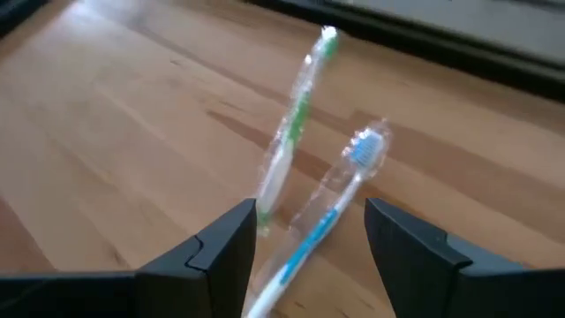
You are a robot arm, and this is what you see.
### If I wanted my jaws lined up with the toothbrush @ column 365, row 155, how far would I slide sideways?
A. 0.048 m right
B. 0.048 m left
A.

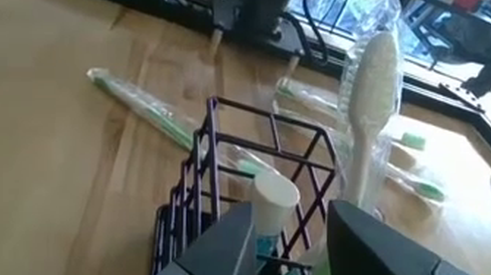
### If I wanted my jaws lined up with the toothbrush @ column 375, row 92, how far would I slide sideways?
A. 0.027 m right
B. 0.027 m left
A.

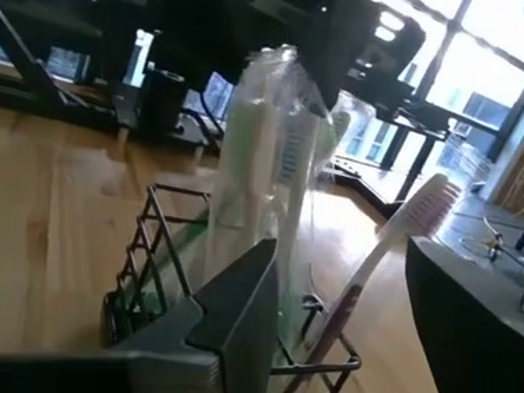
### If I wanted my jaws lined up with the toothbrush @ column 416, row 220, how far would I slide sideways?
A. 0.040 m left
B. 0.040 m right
B.

